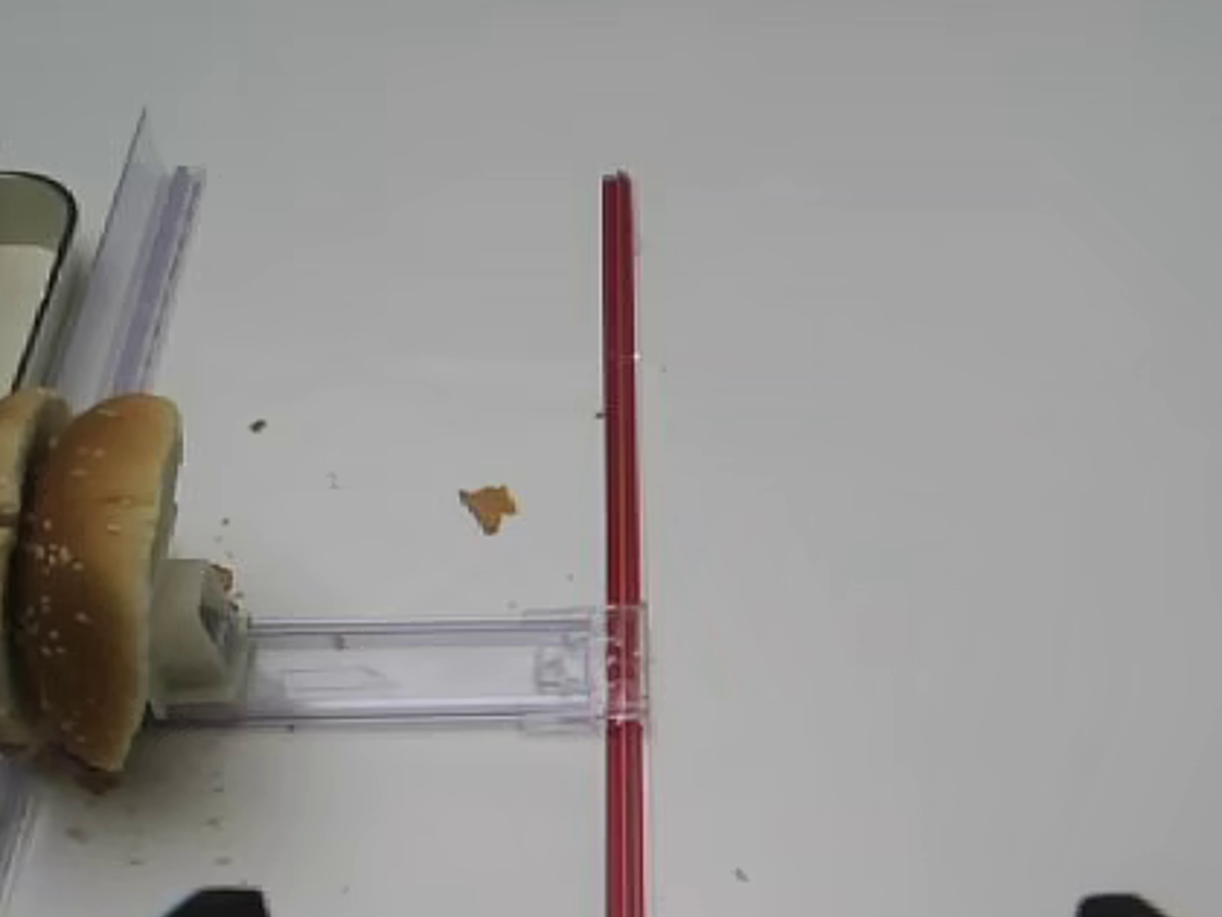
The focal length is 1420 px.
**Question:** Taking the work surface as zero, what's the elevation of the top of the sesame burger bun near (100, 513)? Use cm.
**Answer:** 9.8 centimeters

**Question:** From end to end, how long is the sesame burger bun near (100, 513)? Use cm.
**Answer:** 8.6 centimeters

